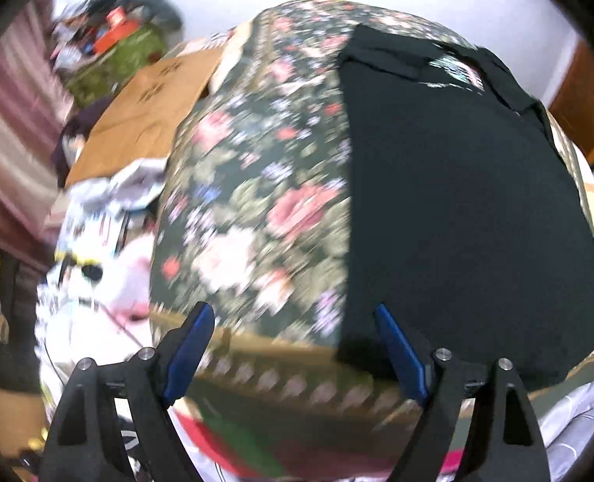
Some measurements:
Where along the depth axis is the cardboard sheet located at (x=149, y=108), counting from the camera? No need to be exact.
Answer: about 16 inches
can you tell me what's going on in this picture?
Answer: an open two-fingered gripper is above a black garment laid out on patterned fabric, with a piece of cardboard and assorted clutter off to the left.
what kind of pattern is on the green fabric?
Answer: a floral print
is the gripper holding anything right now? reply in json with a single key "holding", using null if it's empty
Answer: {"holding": null}
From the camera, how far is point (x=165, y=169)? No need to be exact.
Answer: about 13 inches
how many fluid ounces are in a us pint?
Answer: there are 16 fluid ounces in a us pint.
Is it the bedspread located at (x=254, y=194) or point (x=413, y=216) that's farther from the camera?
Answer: the bedspread located at (x=254, y=194)
